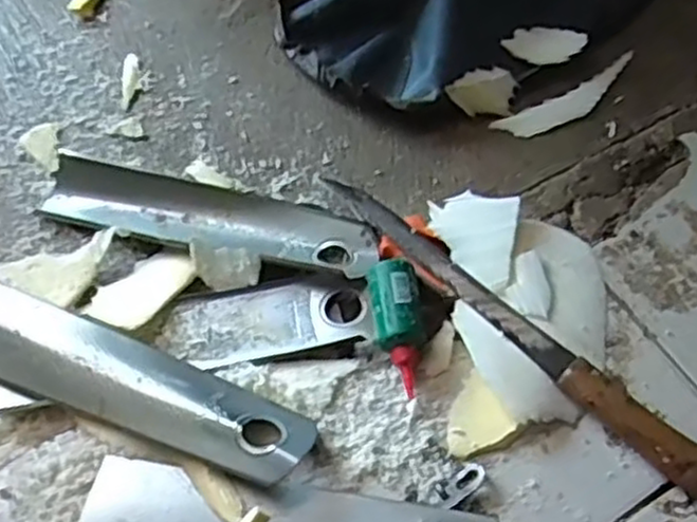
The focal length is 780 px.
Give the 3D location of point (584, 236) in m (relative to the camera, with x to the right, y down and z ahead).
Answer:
(0.225, -0.024, 0.721)

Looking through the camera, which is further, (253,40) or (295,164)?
(253,40)

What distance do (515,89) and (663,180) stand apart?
180 mm

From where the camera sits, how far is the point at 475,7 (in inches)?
32.46

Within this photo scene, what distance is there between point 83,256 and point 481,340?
0.356m

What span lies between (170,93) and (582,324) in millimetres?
481

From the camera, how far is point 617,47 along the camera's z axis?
32.65 inches

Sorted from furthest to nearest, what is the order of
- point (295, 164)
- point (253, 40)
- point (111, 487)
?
point (253, 40)
point (295, 164)
point (111, 487)

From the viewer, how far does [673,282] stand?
0.683 meters

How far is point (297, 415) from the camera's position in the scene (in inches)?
24.52

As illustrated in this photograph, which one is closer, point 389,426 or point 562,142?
point 389,426

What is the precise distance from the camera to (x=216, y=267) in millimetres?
709

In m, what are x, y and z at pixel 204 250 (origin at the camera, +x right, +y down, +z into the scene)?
(-0.123, -0.009, 0.709)

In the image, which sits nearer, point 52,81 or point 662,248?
point 662,248

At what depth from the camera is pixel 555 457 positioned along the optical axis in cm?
61.0

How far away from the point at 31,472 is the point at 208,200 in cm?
27.4

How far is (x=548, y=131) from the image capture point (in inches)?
31.32

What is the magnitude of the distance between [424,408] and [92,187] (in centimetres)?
37.7

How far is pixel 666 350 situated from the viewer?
2.120ft

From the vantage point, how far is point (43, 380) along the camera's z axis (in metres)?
0.654

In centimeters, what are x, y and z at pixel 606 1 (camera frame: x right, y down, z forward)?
(29.2, -29.3, 84.8)

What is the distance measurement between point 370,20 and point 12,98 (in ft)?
1.227

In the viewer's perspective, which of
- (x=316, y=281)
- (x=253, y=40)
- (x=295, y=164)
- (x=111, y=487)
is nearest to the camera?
(x=111, y=487)
